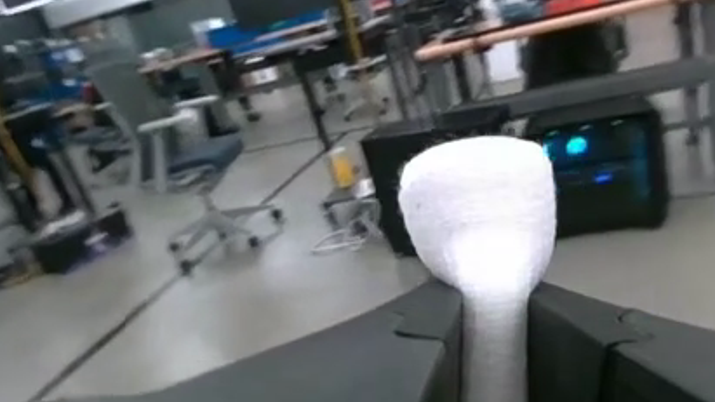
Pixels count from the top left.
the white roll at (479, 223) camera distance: 0.1 m
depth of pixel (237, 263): 3.1 m
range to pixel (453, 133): 2.1 m
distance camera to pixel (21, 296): 3.6 m
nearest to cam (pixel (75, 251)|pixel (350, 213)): Pixel (350, 213)
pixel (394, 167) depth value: 2.3 m
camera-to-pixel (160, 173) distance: 3.1 m
